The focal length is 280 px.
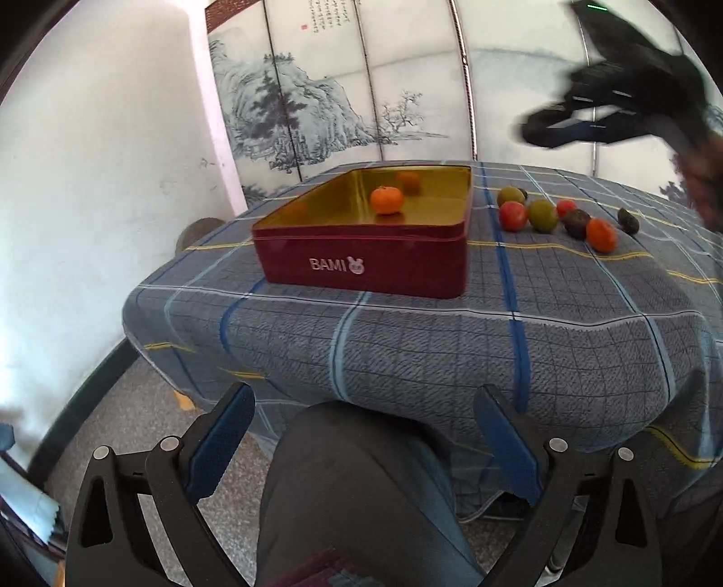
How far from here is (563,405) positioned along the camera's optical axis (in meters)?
0.11

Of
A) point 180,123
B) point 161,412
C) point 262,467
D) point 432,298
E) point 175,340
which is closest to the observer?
point 432,298

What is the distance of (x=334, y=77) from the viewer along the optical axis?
3.293 ft

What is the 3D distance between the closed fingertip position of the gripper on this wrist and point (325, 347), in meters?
0.04

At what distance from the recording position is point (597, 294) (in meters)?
0.16

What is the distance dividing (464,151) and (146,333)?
112.4 centimetres

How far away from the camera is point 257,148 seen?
4.527 feet

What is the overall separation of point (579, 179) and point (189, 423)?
1.43 metres

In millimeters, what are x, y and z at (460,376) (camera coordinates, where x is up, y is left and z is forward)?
(-36, -50, 132)

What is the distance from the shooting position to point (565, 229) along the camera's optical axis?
247 mm

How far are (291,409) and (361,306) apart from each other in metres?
0.20

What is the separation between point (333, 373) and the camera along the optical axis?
160 mm

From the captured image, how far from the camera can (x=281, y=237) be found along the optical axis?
0.20m

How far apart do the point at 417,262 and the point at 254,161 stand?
1.68 meters

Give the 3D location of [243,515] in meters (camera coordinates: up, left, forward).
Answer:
(-0.585, 0.333, 0.561)

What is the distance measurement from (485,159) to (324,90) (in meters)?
0.85

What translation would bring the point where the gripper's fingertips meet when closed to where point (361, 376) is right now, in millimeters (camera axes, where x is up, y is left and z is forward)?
(-4, 0, 21)

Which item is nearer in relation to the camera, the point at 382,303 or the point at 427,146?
the point at 382,303

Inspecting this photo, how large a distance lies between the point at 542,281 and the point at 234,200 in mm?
1924

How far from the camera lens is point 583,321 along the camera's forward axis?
0.455 feet

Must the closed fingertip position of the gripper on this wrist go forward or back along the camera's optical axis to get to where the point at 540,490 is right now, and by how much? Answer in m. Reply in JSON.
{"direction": "back", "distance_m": 0.081}

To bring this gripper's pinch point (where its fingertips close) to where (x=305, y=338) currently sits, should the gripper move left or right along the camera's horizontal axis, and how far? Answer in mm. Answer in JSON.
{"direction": "left", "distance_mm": 36}

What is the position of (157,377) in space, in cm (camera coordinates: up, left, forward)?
(-34.3, 98.5, 104.3)

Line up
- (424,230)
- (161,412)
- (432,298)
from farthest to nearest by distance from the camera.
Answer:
1. (161,412)
2. (432,298)
3. (424,230)

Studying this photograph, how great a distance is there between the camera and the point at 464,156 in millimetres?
918

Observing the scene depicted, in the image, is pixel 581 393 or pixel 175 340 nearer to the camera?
pixel 581 393

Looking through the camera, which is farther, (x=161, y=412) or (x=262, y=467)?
(x=161, y=412)
